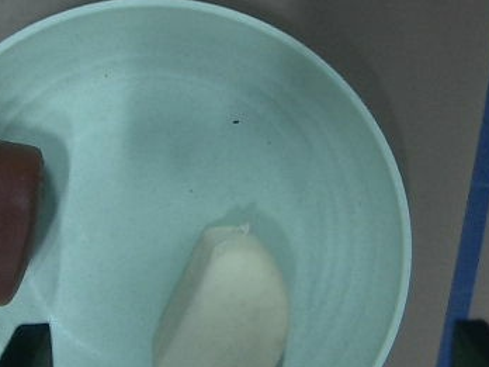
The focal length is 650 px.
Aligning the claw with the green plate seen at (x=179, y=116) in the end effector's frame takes 1.9 centimeters left and 4.1 centimeters up.
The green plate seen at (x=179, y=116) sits 11.9 centimeters from the gripper's fingertips.
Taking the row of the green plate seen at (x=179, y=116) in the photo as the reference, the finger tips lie below it.
